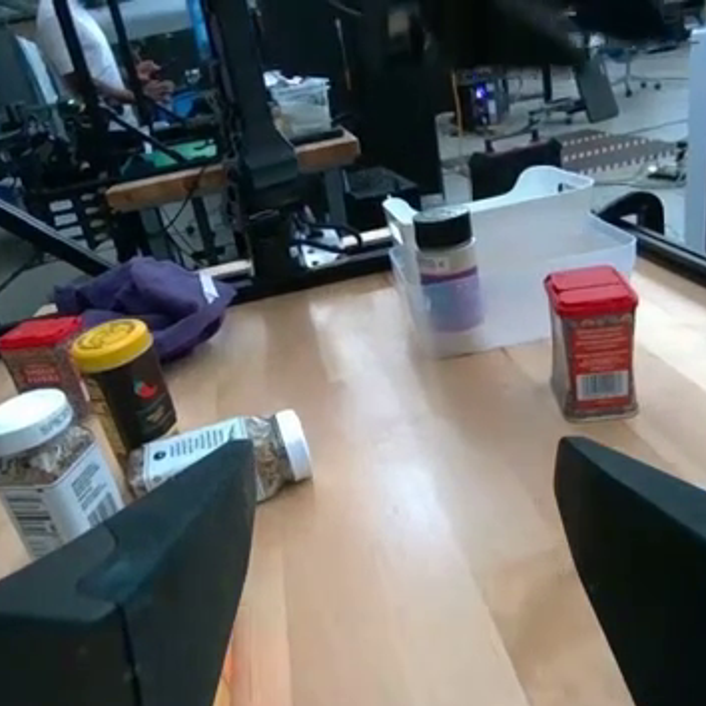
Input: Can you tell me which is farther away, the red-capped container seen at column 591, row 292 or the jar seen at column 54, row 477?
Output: The red-capped container.
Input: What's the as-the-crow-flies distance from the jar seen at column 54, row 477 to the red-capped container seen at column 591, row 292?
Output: Roughly 12.9 inches.
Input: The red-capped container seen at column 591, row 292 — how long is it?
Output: Roughly 3.9 inches.
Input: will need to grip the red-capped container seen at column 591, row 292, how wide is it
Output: Roughly 1.8 inches.
